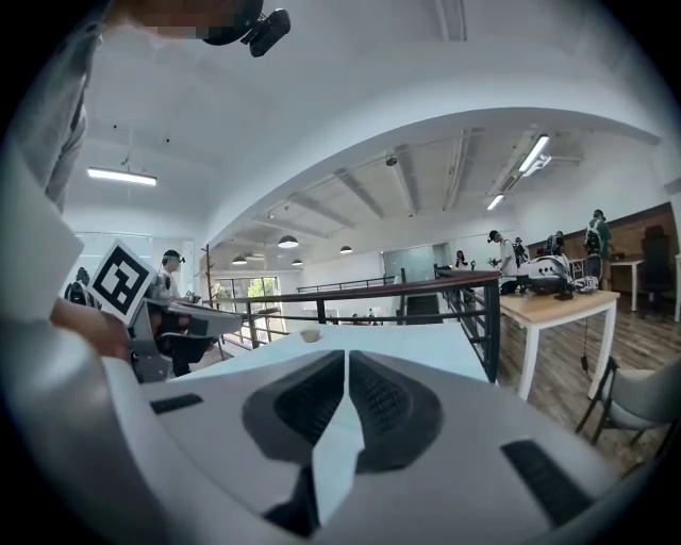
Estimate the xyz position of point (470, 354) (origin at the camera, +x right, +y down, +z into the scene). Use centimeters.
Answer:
(42.4, 28.6, 44.0)

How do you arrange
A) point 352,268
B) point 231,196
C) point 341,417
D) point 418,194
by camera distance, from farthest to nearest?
point 352,268, point 418,194, point 231,196, point 341,417

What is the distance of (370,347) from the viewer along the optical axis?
681 mm

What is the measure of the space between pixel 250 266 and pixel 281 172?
17.383ft

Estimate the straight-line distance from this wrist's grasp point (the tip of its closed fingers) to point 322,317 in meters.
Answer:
1.274

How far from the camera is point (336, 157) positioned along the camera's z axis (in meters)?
1.247

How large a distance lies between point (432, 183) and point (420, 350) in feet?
16.613

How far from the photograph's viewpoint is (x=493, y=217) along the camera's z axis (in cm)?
434.3

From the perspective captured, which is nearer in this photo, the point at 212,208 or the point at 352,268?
the point at 212,208

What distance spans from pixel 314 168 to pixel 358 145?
473mm

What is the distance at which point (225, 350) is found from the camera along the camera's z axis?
2316 millimetres

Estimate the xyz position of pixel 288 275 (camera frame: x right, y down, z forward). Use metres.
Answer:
(-2.477, 0.137, 6.585)

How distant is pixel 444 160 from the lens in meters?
2.999

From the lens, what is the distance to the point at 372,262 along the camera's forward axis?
5943 mm

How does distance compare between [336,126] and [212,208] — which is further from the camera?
[212,208]

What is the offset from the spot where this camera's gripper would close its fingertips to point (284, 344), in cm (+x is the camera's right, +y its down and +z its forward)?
(-34.3, 35.0, 71.4)

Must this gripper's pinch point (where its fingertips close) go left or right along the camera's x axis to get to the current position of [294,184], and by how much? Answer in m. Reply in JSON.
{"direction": "left", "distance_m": 0.569}

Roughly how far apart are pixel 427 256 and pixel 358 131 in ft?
16.741

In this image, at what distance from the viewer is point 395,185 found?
4.391 metres

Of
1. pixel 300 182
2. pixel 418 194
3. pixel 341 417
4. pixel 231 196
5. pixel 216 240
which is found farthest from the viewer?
pixel 418 194

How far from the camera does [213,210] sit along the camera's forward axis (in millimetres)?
2662

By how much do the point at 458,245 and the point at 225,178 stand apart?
675.5 cm

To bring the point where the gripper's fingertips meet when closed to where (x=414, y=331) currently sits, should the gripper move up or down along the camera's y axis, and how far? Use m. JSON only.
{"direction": "down", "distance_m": 0.258}

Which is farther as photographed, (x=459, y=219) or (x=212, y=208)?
(x=459, y=219)

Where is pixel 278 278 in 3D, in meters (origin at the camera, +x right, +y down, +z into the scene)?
(-2.851, 0.265, 6.332)

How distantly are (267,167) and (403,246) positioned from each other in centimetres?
505.0

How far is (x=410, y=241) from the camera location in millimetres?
5612
